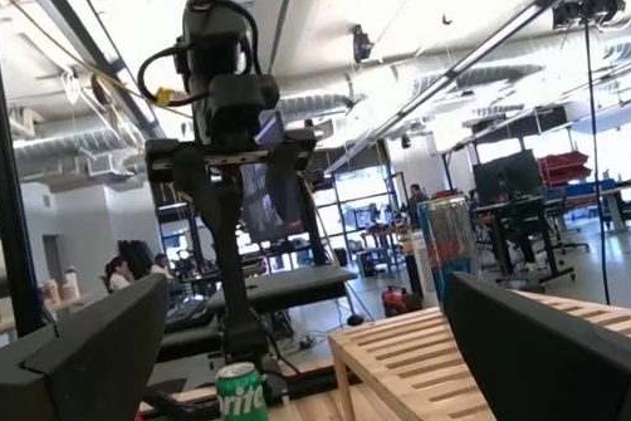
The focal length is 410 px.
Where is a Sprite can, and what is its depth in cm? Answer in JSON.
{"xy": [240, 390], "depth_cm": 55.5}
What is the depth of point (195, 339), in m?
1.179
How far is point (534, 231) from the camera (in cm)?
456.1
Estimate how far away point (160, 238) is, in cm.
525.3
